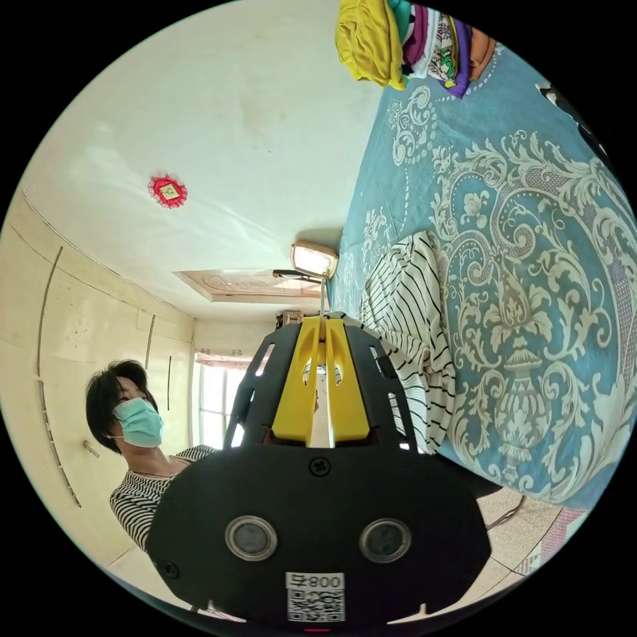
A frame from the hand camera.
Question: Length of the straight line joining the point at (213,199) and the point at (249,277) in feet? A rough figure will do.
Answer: 5

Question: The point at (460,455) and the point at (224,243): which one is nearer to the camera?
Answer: point at (460,455)

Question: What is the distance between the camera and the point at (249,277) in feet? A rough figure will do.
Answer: 8

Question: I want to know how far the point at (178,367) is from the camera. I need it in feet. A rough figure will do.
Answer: 11

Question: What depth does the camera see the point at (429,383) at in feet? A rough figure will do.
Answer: 1

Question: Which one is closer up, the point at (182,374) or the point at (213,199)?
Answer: point at (213,199)

